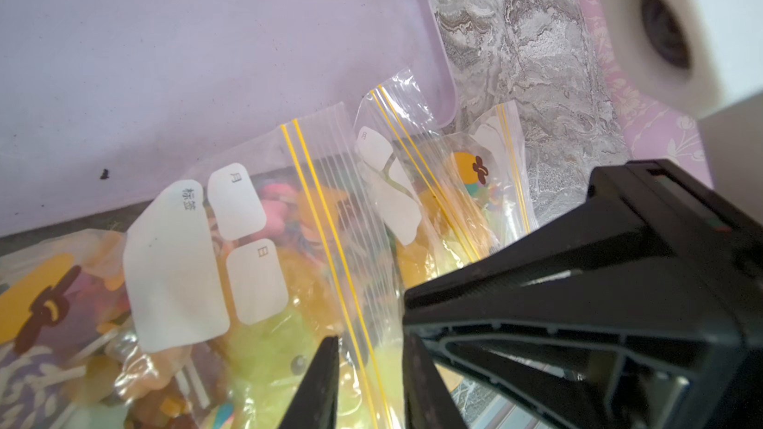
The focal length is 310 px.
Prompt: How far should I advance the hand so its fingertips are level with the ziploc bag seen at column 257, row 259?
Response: Close to 3.0 centimeters.

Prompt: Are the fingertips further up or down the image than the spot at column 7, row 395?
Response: In the image, the fingertips appear further up.

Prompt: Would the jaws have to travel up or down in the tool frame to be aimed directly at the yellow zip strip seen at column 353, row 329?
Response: You'd move down.

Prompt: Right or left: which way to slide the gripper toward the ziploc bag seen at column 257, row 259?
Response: Confirmed: left.

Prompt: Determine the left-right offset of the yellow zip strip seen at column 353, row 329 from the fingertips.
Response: 0.8 centimeters left, approximately.

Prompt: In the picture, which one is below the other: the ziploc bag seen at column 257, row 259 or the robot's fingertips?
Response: The robot's fingertips appear below the ziploc bag seen at column 257, row 259 in the picture.

